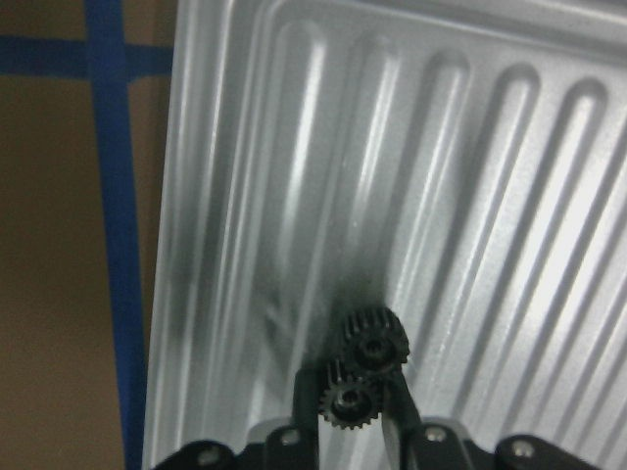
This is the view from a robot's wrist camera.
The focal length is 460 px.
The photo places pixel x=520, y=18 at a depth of 11.9 cm.
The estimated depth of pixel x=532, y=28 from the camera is 12.0 cm.
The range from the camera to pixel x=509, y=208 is 13.6 cm.
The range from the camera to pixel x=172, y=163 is 12.9 cm.
